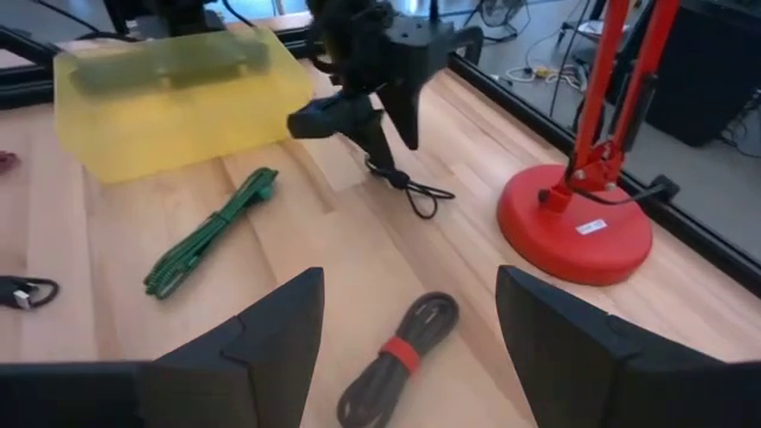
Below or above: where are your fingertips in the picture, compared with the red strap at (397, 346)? In the picture, the fingertips are above the red strap at (397, 346).
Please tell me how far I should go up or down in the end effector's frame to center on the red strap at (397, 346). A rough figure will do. The up/down move of the end effector in its own frame that lines it up with the red strap at (397, 346) is 13 centimetres down.
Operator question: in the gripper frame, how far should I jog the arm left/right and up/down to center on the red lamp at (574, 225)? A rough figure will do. In the gripper frame, pointing the fingers straight at the red lamp at (574, 225) calls for a shift of 18 centimetres right and 8 centimetres down.
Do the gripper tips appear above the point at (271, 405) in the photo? Yes.
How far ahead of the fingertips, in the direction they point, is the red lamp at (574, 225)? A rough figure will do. 25 centimetres or so.
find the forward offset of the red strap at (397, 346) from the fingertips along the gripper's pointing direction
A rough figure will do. 13 centimetres in the pointing direction.
